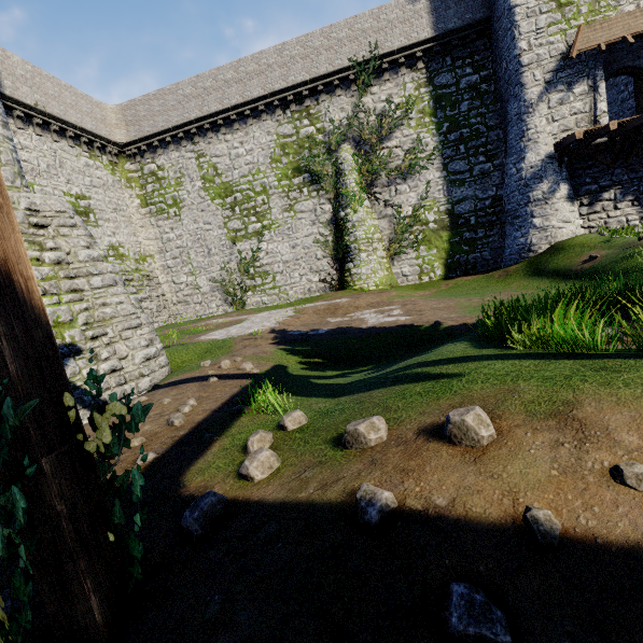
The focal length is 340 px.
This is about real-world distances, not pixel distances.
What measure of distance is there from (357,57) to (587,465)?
2511cm

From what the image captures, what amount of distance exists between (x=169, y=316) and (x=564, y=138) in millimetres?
25840

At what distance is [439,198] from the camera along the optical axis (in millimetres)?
21611

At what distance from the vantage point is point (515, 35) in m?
17.1

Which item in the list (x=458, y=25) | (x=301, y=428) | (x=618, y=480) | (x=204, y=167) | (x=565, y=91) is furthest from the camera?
(x=204, y=167)

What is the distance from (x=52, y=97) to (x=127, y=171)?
19.1ft

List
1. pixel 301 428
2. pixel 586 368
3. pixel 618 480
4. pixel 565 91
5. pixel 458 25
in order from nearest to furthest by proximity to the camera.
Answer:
pixel 618 480, pixel 586 368, pixel 301 428, pixel 565 91, pixel 458 25

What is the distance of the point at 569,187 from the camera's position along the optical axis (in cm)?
1764

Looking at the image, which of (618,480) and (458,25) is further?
(458,25)

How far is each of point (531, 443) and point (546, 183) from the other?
65.3 ft

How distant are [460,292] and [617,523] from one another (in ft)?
59.7

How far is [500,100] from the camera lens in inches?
786

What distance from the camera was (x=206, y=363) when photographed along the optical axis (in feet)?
28.8

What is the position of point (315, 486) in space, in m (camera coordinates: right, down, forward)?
(-0.05, 1.13, 2.36)

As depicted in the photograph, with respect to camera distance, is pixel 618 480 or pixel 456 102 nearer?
pixel 618 480

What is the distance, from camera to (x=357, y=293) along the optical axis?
67.8ft

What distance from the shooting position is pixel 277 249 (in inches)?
947

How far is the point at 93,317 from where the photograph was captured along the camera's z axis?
909cm

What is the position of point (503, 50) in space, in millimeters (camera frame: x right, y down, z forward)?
(9656, -14414, 18348)

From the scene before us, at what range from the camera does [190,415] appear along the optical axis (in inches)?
202

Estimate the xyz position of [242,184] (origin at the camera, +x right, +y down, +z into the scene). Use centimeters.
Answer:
(-544, -939, 2371)

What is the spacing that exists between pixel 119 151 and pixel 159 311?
1163 centimetres

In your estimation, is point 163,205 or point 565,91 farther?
point 163,205
